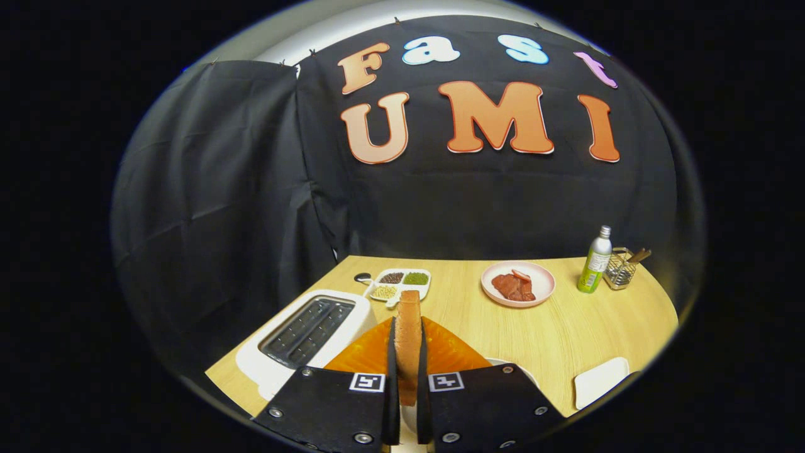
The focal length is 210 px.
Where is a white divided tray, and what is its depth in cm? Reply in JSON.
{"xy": [370, 293], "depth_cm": 52.2}
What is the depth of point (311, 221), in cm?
94.7
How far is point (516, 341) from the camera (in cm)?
31.2
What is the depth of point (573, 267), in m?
0.524
